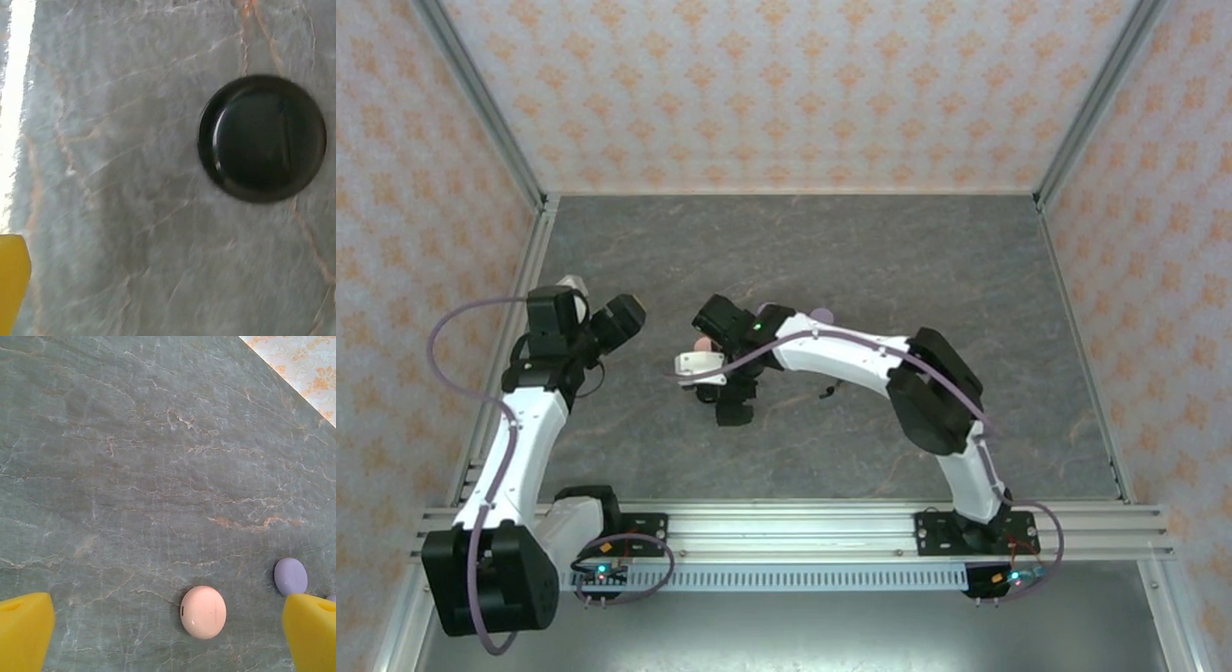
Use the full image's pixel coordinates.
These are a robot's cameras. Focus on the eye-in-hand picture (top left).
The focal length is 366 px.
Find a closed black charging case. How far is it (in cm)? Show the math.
Location: (261, 140)
Opposite edges: (199, 126), (325, 151)
Apparent span = sqrt((325 - 199)^2 + (151 - 126)^2) = 128 px
Physical span: about 4.9 cm
Distance = focal length * physical span / apparent span = 366 * 4.9 / 128 = 14.0 cm
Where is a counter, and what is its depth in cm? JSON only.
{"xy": [121, 34], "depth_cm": 14.5}
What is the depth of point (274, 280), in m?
0.154
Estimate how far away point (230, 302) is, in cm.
15.3
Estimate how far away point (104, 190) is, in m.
0.146
